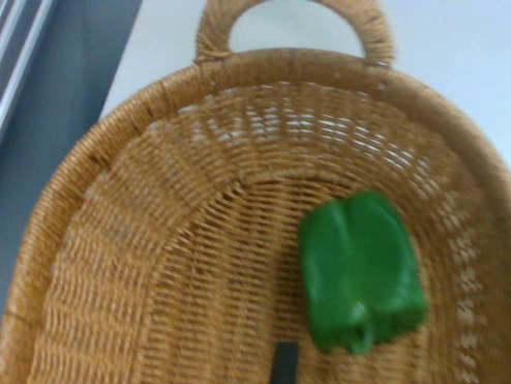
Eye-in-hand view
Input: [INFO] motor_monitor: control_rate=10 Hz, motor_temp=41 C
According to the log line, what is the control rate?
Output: The control rate is 10 Hz.
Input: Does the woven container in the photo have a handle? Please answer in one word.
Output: Yes
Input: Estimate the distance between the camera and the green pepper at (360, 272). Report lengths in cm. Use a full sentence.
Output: The estimated depth of the green pepper at (360, 272) from the camera is 31.7 cm.
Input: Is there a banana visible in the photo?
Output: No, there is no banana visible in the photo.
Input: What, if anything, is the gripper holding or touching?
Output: The gripper does not appear to be holding or touching anything.
